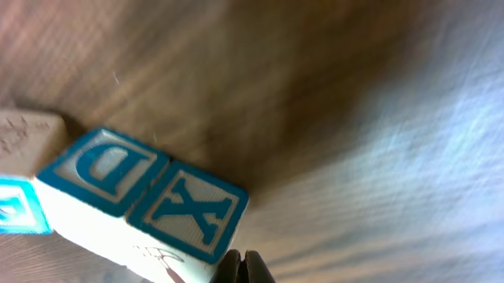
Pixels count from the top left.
Question: Would a person facing the camera see the pale block @ (186, 215) to the right of the white cube @ (11, 140)?
A: yes
B: no
Answer: B: no

Question: In the camera view, does sliding the white cube @ (11, 140) away from the pale block @ (186, 215) mean moving it left or right?
A: left
B: right
Answer: A: left

